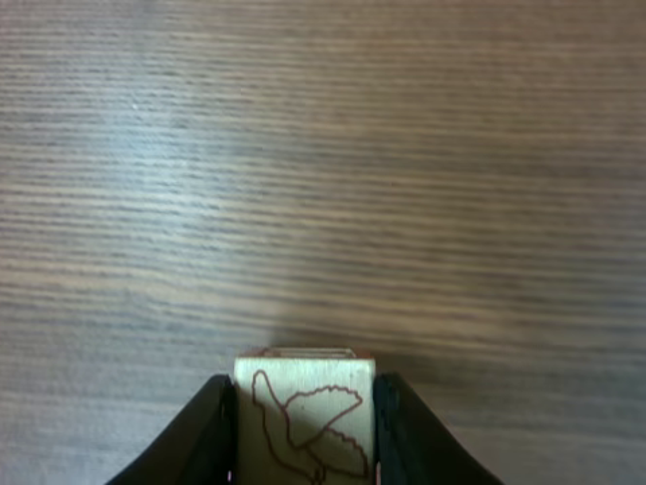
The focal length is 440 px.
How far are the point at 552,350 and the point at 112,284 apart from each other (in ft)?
0.414

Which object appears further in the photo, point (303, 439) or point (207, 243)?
point (207, 243)

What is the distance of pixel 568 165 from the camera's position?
117 millimetres

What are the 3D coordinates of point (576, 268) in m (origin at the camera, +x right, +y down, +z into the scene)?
(0.067, 0.007, 0.117)

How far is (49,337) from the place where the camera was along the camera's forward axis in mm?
131

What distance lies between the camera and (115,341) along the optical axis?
0.129 m

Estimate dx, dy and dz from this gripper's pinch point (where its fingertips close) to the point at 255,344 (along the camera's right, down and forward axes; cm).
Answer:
(-1.5, -0.5, 3.0)

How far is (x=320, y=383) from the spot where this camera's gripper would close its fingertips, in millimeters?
11

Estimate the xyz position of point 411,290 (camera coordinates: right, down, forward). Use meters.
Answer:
(0.024, 0.013, 0.121)

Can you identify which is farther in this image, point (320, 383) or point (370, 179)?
point (370, 179)

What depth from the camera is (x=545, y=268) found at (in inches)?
4.63

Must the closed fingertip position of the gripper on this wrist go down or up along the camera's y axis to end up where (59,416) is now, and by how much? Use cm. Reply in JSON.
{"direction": "down", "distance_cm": 2.0}

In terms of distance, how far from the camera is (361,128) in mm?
122

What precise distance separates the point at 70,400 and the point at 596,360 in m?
0.152

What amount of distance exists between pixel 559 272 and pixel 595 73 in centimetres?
5.3

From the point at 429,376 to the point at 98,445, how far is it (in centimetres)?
10.2

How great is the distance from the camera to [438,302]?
120 millimetres

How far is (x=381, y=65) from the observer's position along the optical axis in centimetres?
12.1

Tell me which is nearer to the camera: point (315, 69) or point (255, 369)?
point (255, 369)

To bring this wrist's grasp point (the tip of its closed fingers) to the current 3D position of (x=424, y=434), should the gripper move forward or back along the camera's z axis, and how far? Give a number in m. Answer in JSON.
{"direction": "back", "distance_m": 0.028}

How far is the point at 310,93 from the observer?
12.3cm

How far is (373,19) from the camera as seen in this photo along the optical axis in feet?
0.396

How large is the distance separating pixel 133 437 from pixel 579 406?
127 mm

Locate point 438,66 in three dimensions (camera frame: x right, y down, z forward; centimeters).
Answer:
(3.1, -4.8, 11.9)

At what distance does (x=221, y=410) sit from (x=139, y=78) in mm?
99
